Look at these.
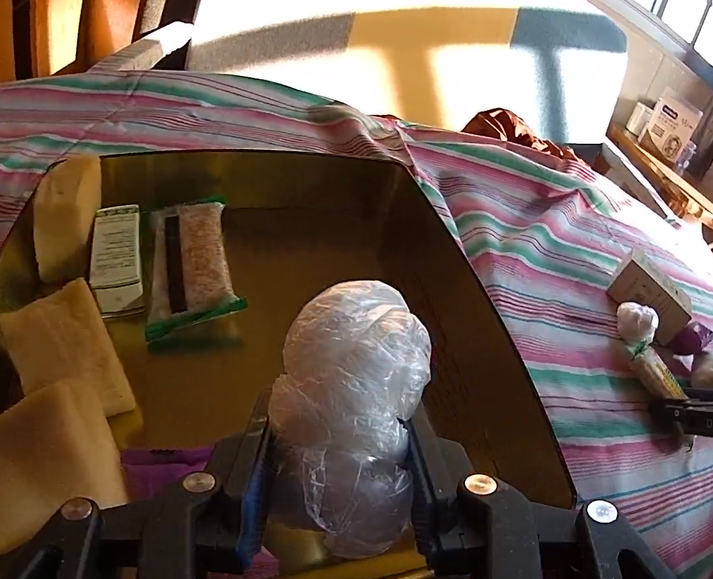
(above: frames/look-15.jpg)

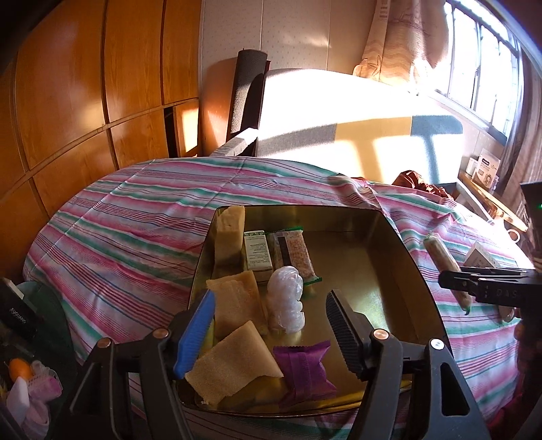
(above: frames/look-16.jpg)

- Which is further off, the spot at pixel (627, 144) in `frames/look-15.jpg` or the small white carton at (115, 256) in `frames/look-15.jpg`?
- the spot at pixel (627, 144) in `frames/look-15.jpg`
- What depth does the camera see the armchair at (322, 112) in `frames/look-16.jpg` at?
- approximately 0.829 metres
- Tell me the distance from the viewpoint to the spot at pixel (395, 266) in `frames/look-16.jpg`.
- approximately 0.274 metres
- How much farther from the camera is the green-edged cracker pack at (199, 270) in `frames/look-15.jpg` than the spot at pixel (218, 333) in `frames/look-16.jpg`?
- 0.040 metres
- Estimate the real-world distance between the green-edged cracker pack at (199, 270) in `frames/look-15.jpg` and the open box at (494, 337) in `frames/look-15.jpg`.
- approximately 0.174 metres
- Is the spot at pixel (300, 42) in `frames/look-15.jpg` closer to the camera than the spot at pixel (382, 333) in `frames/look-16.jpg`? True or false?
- false
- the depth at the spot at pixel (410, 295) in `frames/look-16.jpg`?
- approximately 0.232 metres
